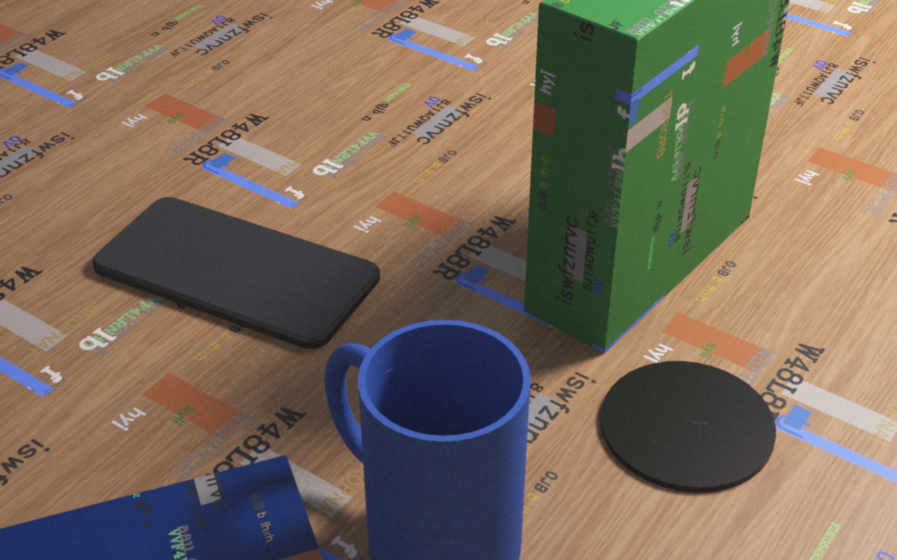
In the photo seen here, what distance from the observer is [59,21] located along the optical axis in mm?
993

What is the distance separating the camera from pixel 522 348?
2.345 feet

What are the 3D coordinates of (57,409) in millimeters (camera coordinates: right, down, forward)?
(-204, 67, 680)

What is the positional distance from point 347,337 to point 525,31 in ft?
1.174

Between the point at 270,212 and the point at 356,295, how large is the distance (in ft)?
0.347

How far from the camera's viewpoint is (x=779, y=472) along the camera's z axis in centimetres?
64.6

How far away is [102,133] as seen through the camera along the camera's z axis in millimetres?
876

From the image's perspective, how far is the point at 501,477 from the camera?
54.4 centimetres

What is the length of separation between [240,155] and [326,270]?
0.473ft

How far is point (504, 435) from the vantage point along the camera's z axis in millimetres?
528

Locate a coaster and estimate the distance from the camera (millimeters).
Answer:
(688,426), 664 millimeters

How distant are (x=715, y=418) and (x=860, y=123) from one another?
1.029 feet

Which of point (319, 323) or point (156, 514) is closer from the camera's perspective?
point (156, 514)

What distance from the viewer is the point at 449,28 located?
984mm

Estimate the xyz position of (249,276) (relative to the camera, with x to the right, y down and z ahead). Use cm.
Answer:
(-11.4, -0.2, 74.9)

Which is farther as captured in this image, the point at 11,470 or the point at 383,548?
the point at 11,470

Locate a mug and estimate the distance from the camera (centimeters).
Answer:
[431, 472], 52.9 centimeters

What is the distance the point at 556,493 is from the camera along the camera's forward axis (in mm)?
636

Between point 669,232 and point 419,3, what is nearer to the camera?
point 669,232
